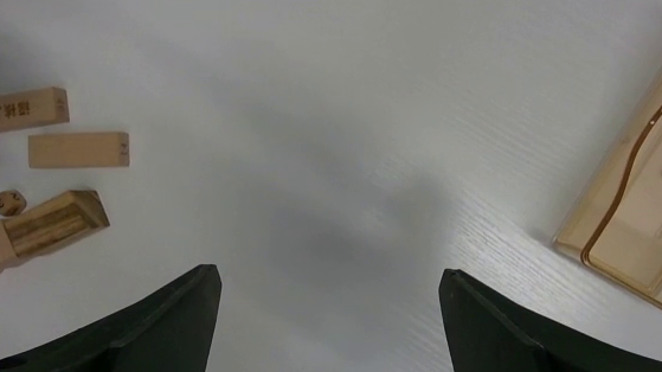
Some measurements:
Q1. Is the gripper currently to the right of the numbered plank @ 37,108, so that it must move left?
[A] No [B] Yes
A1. B

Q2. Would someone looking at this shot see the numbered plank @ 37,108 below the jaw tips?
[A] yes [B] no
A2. B

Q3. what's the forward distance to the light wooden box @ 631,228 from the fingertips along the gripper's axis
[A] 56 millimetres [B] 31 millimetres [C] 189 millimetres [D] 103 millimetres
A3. D

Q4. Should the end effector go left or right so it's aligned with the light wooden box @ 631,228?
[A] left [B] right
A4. B

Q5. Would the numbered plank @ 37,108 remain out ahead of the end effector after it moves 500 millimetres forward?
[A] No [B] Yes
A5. A

